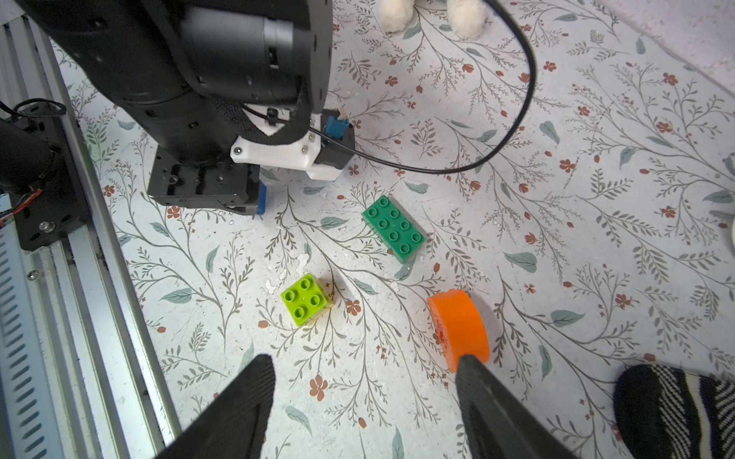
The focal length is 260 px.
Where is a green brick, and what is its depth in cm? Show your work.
Pixel: (402, 236)
Endpoints: (371, 205), (415, 252)
Span in the image = sqrt((415 - 371)**2 + (252 - 205)**2) = 64 px
Real span ~ 6.3 cm
Distance from the camera = focal length * real span / span in the image = 260 * 6.3 / 64 = 25.6 cm
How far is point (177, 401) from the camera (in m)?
0.242
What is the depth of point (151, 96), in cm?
13.5
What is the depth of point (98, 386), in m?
0.248
